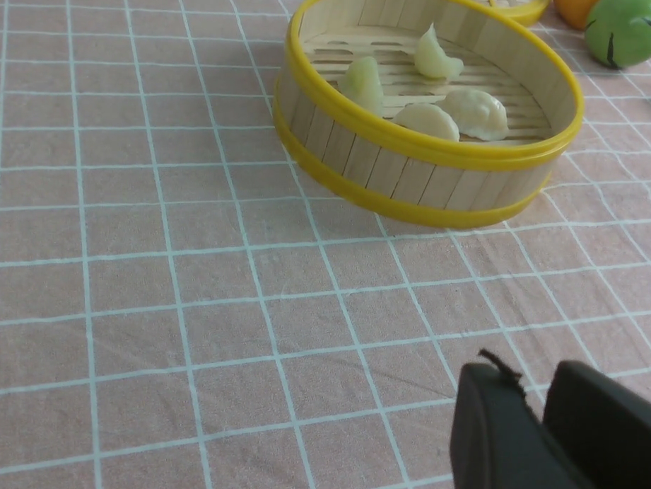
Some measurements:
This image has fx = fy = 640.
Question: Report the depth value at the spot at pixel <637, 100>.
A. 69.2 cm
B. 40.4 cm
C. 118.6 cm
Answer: A

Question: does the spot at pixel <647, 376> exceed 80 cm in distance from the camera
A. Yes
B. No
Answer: B

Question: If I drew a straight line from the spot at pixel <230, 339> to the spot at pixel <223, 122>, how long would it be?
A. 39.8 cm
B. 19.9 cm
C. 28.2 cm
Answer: B

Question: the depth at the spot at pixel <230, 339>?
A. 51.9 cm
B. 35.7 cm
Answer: B

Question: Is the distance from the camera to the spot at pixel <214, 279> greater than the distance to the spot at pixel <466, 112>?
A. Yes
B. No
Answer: B

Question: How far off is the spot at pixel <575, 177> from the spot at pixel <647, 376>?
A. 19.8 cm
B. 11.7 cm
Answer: A

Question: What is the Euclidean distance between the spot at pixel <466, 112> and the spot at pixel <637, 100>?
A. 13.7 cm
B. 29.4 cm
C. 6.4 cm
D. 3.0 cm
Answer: B

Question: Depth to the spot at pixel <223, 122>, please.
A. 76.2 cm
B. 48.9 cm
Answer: B

